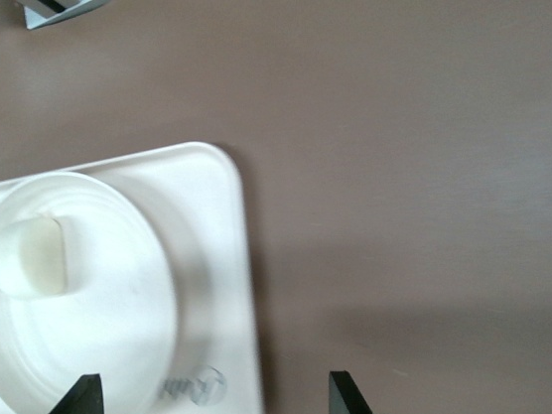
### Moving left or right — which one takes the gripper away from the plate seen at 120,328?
right

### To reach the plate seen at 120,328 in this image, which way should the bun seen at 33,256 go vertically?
down

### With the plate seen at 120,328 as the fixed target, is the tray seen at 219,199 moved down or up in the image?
down

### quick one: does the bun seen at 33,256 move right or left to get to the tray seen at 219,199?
right

